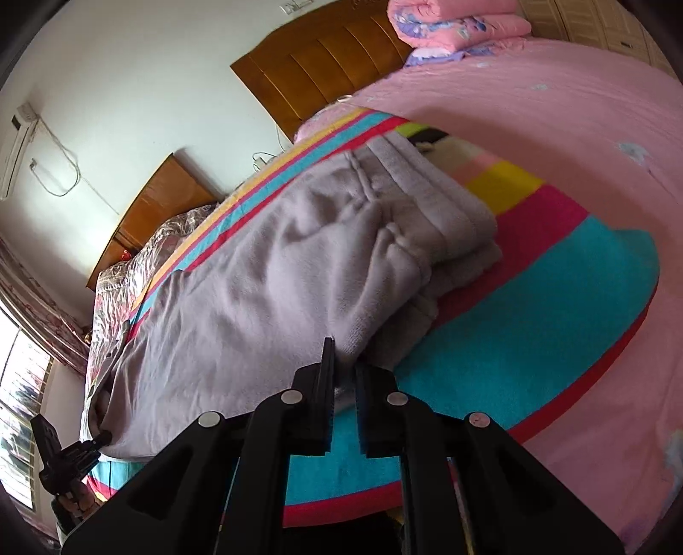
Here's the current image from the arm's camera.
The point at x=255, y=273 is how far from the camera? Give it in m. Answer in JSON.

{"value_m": 0.203}

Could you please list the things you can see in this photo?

I can see a grey piece of fabric, a colourful striped cloth, a pink bedspread, folded pink bedding, wooden headboards, a curtained window and black grippers.

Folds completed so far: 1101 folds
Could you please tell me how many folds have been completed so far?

So far, 1101 folds have been completed.

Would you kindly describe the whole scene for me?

This is a bedroom seen through a wide-angle camera, with a grey piece of fabric spread over a brightly striped cloth. A black gripper is in front of the fabric, and another is at the left edge. Behind them are a pink bedspread, folded pink bedding, wooden headboards and a window with curtains.

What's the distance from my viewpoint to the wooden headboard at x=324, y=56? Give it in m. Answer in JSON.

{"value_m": 0.984}

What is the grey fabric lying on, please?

A colourful striped cloth

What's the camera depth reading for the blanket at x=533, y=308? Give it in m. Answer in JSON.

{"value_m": 0.099}

